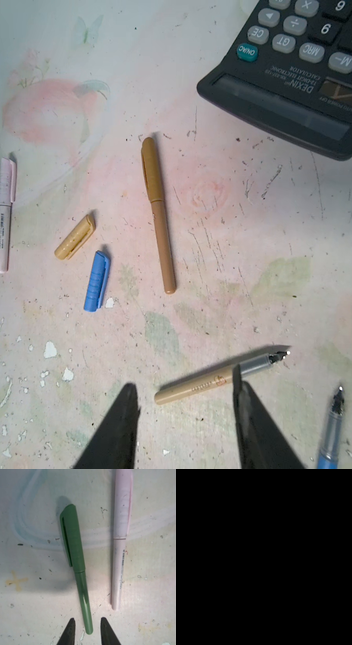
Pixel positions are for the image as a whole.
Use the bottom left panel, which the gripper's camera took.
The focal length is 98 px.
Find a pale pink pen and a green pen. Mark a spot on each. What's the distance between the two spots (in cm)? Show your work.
Pale pink pen: at (120, 545), depth ≈ 10.1 cm
Green pen: at (76, 566), depth ≈ 10.2 cm
Offset in the image plane ≈ 5.0 cm
Depth offset = 10.2 − 10.1 = 0.1 cm
Distance = √(offset in the image plane² + depth offset²) = √(5.0² + 0.1²) = 5.0 cm
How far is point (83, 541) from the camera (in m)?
0.104
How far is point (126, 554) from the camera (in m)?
0.113
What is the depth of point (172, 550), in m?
0.116
